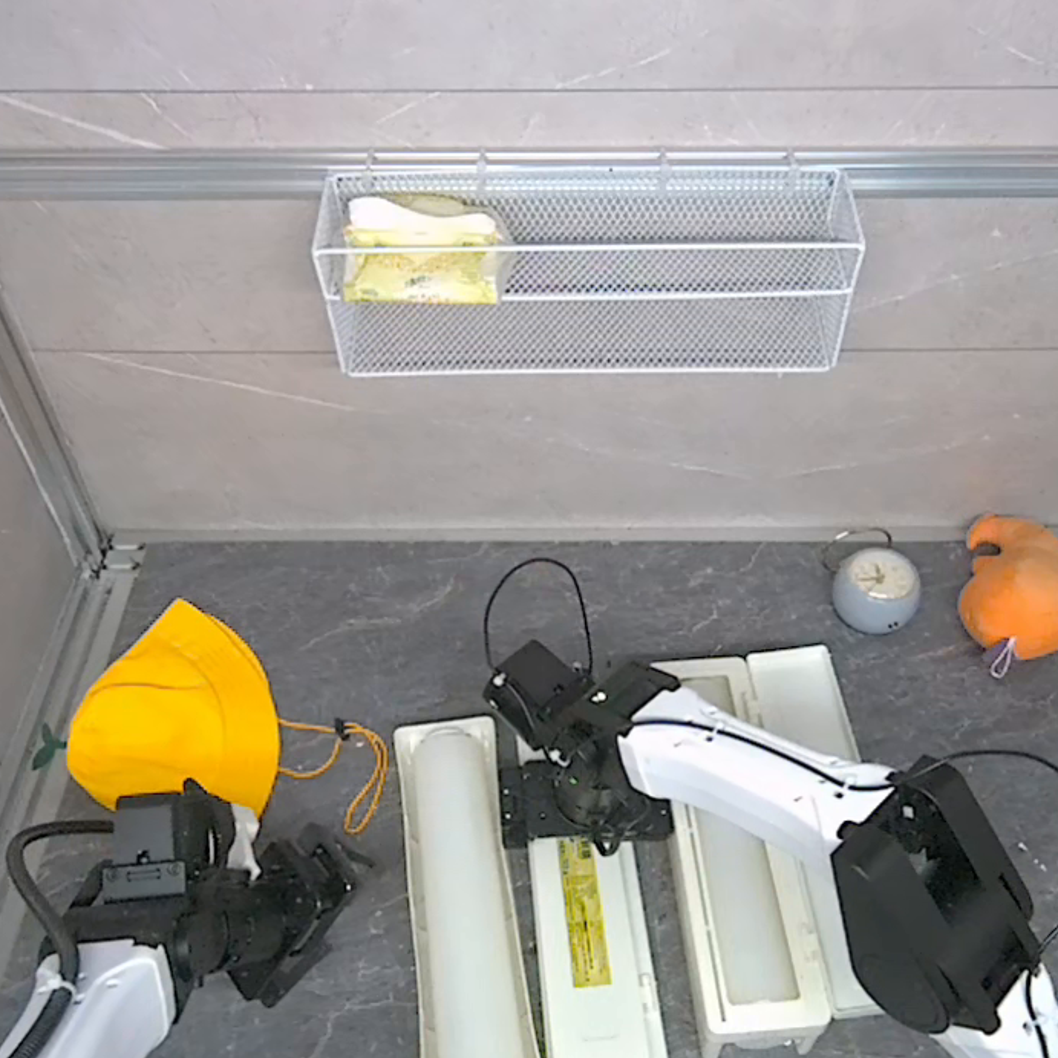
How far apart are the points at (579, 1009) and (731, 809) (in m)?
0.286
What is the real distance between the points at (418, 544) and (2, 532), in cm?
41.4
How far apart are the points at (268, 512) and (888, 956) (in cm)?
87.7
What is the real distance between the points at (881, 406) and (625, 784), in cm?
58.9
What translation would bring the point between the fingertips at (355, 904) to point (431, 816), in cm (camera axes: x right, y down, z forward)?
5.1, -5.7, 7.1
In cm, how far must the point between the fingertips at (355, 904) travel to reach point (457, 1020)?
12.1
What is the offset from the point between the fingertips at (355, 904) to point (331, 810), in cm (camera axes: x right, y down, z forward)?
-4.9, -5.1, 14.0
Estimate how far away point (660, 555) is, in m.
1.218
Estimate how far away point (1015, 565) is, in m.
1.094
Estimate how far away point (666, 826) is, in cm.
92.5
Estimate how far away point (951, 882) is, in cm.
62.6
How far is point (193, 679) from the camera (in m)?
1.090
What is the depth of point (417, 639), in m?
1.145
